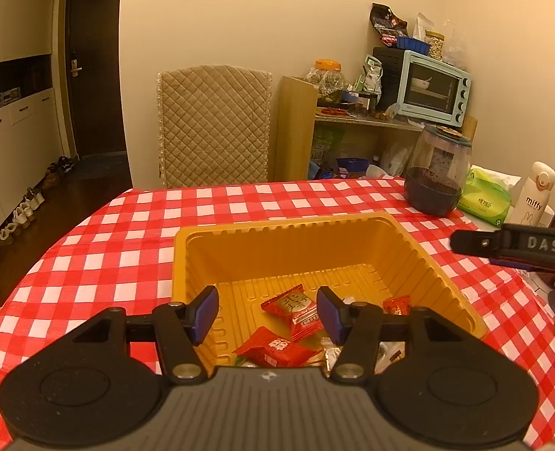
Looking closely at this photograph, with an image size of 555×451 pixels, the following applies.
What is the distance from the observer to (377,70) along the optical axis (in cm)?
105.1

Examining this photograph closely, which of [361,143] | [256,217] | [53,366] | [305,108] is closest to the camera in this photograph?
[53,366]

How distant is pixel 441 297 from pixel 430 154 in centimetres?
30.4

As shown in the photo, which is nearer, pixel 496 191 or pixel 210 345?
pixel 210 345

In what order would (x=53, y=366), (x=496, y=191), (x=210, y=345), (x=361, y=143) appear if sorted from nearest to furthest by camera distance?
(x=53, y=366) → (x=210, y=345) → (x=496, y=191) → (x=361, y=143)

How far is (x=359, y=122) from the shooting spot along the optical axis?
94.8 cm

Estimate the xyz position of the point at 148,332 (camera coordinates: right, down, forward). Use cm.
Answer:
(-4.5, 3.8, 8.5)

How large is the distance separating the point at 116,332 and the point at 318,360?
20.9cm

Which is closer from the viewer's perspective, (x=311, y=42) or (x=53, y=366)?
(x=53, y=366)

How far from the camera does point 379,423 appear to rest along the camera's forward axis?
42 mm

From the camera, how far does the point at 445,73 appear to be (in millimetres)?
962

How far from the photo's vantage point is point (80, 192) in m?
1.922

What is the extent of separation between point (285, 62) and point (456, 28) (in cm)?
93.4

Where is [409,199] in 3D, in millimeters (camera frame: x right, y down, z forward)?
(270, -53, 519)

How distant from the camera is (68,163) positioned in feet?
7.133

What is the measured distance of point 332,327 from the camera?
102mm

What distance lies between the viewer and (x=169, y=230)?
1.290 ft

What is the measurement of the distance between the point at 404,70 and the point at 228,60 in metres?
0.759

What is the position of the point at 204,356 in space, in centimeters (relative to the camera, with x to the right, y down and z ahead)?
(-6.1, 11.1, 21.1)

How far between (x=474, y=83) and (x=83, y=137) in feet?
11.123

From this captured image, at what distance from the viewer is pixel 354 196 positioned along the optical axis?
531mm

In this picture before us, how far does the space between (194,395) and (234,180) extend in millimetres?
1098

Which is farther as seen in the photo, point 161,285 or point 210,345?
point 161,285
